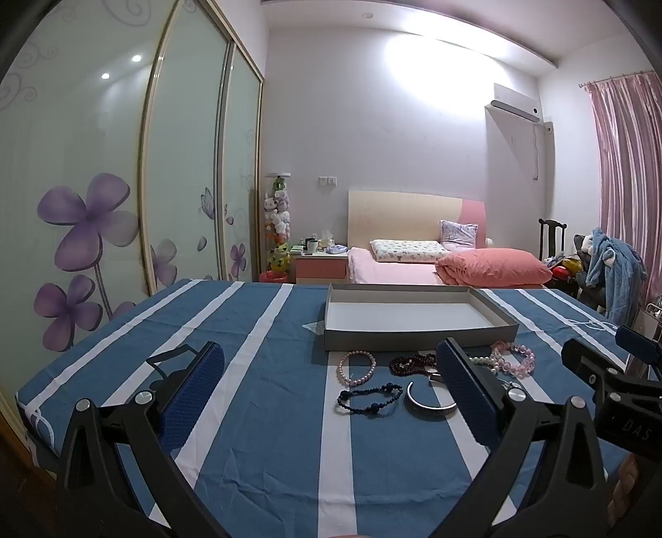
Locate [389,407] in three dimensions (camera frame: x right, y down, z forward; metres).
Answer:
(0.064, 0.149, 0.239)

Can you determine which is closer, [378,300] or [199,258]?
[378,300]

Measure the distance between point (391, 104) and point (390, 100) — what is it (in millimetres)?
44

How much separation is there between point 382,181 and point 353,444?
240.4 cm

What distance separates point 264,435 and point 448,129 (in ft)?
9.33

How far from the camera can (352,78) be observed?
6.756ft

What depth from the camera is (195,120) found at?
1.11 meters

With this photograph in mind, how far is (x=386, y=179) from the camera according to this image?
2.32m

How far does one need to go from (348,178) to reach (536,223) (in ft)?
7.85

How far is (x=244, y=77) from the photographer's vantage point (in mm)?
1603

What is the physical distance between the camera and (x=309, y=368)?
0.31 metres

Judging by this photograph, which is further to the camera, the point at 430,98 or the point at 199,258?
the point at 430,98

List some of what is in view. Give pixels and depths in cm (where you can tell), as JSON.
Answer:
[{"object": "shallow grey box", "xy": [418, 337], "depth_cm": 33.4}, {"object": "silver cuff", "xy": [430, 404], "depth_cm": 23.8}, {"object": "pink pearl bracelet", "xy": [356, 366]}, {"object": "pink bead bracelet", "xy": [515, 358]}, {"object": "bed", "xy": [435, 260]}, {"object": "dark blue bead bracelet", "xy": [368, 399]}]

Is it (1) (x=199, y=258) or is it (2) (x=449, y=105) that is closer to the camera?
(1) (x=199, y=258)

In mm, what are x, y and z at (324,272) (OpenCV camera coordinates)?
(-48, 33, 2190)

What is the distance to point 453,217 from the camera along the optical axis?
2308 millimetres

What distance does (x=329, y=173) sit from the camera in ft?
7.60

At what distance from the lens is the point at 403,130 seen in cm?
219.3
